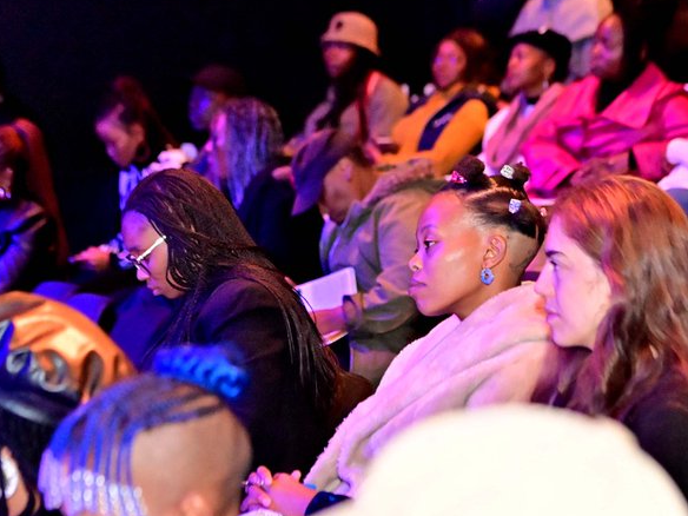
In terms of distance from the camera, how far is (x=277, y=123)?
6765 mm

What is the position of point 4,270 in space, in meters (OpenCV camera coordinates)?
(-1.43, 0.05, 6.37)

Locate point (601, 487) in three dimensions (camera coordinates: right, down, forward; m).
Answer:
(0.23, 0.21, 1.35)

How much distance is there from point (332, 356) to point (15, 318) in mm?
1603

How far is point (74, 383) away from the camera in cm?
230

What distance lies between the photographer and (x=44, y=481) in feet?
6.88

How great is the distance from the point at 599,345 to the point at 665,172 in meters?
3.67

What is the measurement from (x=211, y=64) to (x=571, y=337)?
732cm

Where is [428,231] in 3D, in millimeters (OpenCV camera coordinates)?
(200, -63, 3551)

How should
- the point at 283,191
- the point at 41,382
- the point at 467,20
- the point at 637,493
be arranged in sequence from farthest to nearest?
the point at 467,20, the point at 283,191, the point at 41,382, the point at 637,493

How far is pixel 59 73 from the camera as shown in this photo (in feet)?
31.1

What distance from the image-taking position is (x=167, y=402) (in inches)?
78.7

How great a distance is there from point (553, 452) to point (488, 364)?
76.2 inches

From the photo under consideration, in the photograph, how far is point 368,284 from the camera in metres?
5.42

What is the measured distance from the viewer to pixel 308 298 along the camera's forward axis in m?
4.99

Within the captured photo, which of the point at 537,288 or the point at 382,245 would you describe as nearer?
the point at 537,288

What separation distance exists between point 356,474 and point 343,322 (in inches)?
64.3

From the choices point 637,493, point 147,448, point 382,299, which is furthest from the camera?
point 382,299

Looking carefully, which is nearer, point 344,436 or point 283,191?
point 344,436

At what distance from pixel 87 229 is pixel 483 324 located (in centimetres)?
672

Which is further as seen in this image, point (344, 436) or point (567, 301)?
point (344, 436)

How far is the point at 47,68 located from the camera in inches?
372

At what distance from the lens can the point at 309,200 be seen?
6257 millimetres
